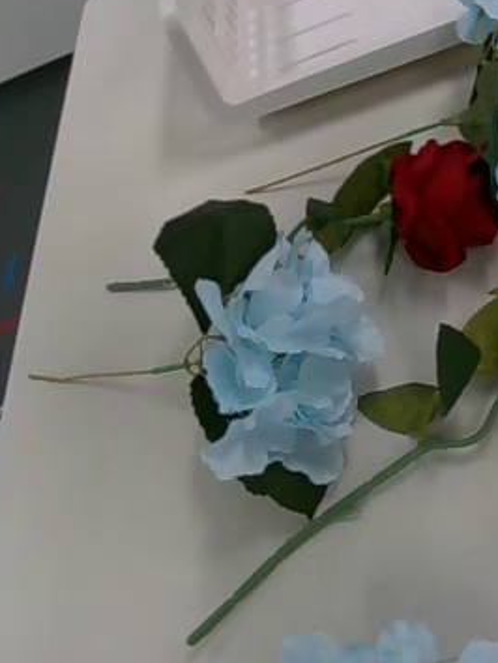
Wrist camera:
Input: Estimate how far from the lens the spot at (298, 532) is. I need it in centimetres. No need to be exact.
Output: 41 cm
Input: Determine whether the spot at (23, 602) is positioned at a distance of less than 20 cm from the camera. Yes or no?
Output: no
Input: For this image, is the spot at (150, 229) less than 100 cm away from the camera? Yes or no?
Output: yes
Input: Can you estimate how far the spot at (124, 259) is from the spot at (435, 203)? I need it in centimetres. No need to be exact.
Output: 28 cm
